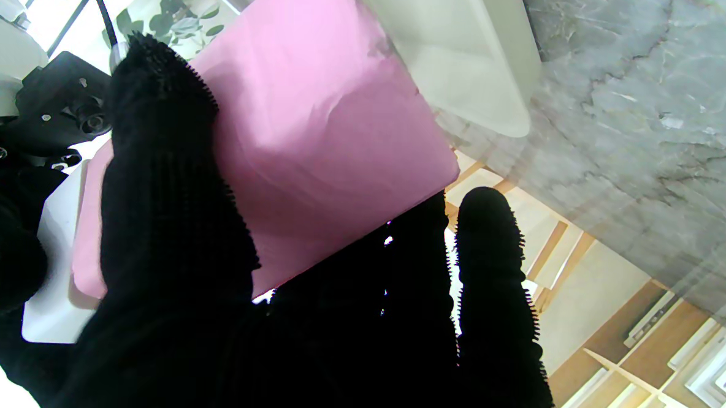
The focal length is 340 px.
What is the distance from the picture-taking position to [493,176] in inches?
19.83

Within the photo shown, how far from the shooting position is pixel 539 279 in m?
0.41

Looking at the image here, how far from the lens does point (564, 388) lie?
351mm

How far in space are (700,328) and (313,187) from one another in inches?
18.29

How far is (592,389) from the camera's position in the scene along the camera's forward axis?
0.34m

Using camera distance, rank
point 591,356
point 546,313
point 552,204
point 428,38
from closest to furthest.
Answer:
point 428,38 < point 591,356 < point 546,313 < point 552,204

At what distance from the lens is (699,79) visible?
6.39 inches

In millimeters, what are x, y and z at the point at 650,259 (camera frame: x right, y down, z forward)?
(291, 56, 352)

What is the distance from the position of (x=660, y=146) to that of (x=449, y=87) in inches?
6.06

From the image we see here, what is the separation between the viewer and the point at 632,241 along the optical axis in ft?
1.15

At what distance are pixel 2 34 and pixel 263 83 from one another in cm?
22.4

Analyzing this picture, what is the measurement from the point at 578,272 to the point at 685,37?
1.055 feet

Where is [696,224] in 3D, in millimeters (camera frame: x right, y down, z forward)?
(241, 15, 252)

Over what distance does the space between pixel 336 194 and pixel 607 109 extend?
0.22 metres

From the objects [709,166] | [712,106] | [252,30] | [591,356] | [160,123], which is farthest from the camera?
[591,356]

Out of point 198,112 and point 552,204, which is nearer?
point 198,112

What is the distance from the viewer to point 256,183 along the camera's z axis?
0.08 meters

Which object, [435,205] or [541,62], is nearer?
[435,205]

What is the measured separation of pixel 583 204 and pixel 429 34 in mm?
242

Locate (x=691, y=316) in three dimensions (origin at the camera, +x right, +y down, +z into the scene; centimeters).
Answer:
(34.2, 11.7, 36.0)

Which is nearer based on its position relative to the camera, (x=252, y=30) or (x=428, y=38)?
(x=252, y=30)

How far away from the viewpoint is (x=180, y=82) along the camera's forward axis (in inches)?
2.91

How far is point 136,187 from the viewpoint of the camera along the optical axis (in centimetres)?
5.9
